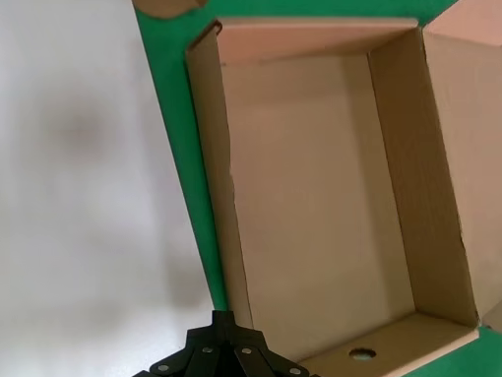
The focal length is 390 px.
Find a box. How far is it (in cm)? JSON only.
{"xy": [361, 176], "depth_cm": 31.3}
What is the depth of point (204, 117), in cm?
25.5
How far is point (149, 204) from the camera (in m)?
0.248
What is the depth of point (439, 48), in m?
0.312
